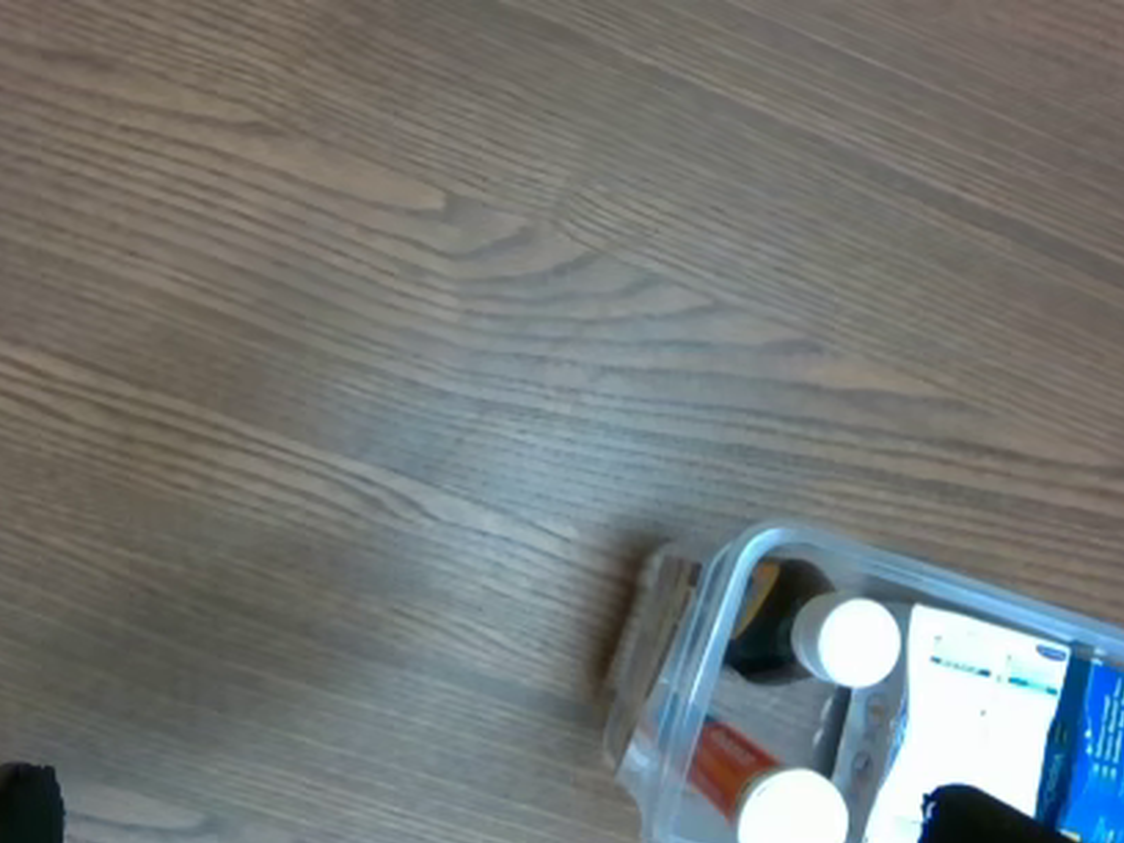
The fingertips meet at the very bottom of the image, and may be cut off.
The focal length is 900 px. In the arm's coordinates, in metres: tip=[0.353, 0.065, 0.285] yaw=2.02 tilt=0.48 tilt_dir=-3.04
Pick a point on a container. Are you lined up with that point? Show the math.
Container: at (822, 725)
Spot straight below the gripper: (363, 573)
Error right in the picture ≈ 0.214 m
Error up in the picture ≈ -0.072 m
Picture right, in the arm's axes = (cos(yaw), sin(yaw)) = (cos(2.02), sin(2.02)) = (-0.434, 0.901)
Picture up, in the arm's axes = (-sin(yaw), cos(yaw)) = (-0.901, -0.434)
Move = error right × picture right + error up × picture up = 0.214 × (-0.434, 0.901) + (-0.072) × (-0.901, -0.434) = (-0.028, 0.224) m
Goal = tip + move = (0.353, 0.065) + (-0.028, 0.224) = (0.325, 0.289) m
Length of the move = √((-0.028)² + 0.224²) = 0.226 m
Lined up (within 0.02 m)? 0.226 ≥ 0.02, so no
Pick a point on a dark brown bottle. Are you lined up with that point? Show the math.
Dark brown bottle: at (792, 579)
Spot straight below the gripper: (363, 573)
Error right in the picture ≈ 0.158 m
Error up in the picture ≈ 0.004 m
Picture right, in the arm's axes = (cos(yaw), sin(yaw)) = (cos(2.02), sin(2.02)) = (-0.434, 0.901)
Picture up, in the arm's axes = (-sin(yaw), cos(yaw)) = (-0.901, -0.434)
Move = error right × picture right + error up × picture up = 0.158 × (-0.434, 0.901) + 0.004 × (-0.901, -0.434) = (-0.072, 0.141) m
Goal = tip + move = (0.353, 0.065) + (-0.072, 0.141) = (0.281, 0.206) m
Length of the move = √((-0.072)² + 0.141²) = 0.158 m
Lined up (within 0.02 m)? 0.158 ≥ 0.02, so no
